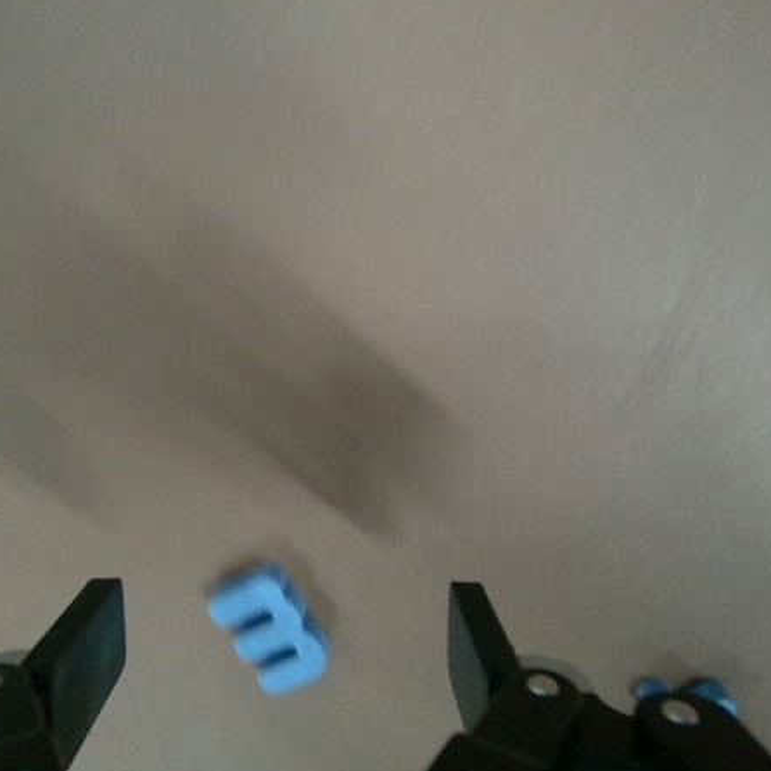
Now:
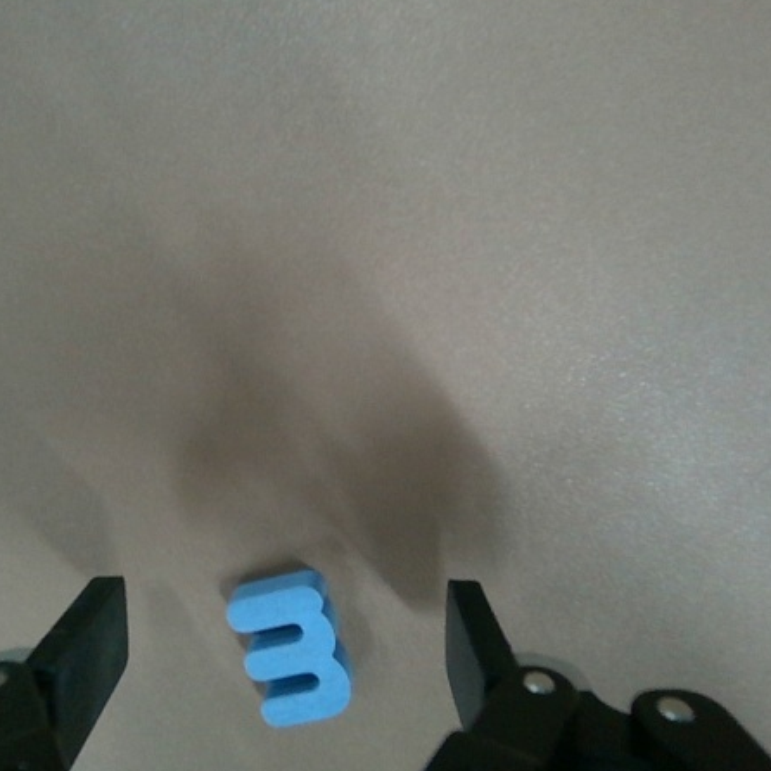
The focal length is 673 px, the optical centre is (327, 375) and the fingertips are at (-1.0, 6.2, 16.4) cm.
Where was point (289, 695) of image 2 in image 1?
[275, 667]
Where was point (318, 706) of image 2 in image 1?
[301, 671]
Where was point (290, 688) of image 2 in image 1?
[275, 662]
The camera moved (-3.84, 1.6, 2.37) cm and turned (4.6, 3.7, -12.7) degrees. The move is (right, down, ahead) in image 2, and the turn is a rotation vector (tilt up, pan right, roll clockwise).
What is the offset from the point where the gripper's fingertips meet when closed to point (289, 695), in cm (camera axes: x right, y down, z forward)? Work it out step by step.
Match in image 1: (275, 667)
Lens distortion: small
Corrected for the turn = (275, 667) rotated by (-4.6, -3.7, 12.7) degrees = (156, 712)
Parallax in x = 156 - 289 = -133 px
Pixels from centre = 156 - 327 = -171 px
Depth = (focal length * move right - pixels from centre * move ahead) / parallax = (673 * (-3.84) - (-171) * 2.37) / (-133) = (-2584.32 - (-405.27)) / (-133) = -2179.05 / (-133) = 16.4 cm
Right of the camera = (x - centre x) * depth / focal length = (289 - 327) * 16.4 / 673 = -0.9 cm
Down from the camera = (y - centre y) * depth / focal length = (695 - 375) * 16.4 / 673 = 7.8 cm
Offset = (right, down, depth) - fingertips = (-0.9, 7.8, 16.4) - (-1.0, 6.2, 16.4) = (0.1, 1.6, 0.0) cm
Between the fingers? maybe
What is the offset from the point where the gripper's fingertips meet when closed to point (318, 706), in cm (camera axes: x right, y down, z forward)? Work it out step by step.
Match in image 1: (301, 671)
Lens distortion: small
Corrected for the turn = (301, 671) rotated by (-4.6, -3.7, 12.7) degrees = (182, 722)
Parallax in x = 182 - 318 = -136 px
Pixels from centre = 182 - 327 = -145 px
Depth = (focal length * move right - pixels from centre * move ahead) / parallax = (673 * (-3.84) - (-145) * 2.37) / (-136) = (-2584.32 - (-343.65)) / (-136) = -2240.67 / (-136) = 16.5 cm
Right of the camera = (x - centre x) * depth / focal length = (318 - 327) * 16.5 / 673 = -0.2 cm
Down from the camera = (y - centre y) * depth / focal length = (706 - 375) * 16.5 / 673 = 8.1 cm
Offset = (right, down, depth) - fingertips = (-0.2, 8.1, 16.5) - (-1.0, 6.2, 16.4) = (0.8, 1.9, 0.1) cm
Between the fingers? no
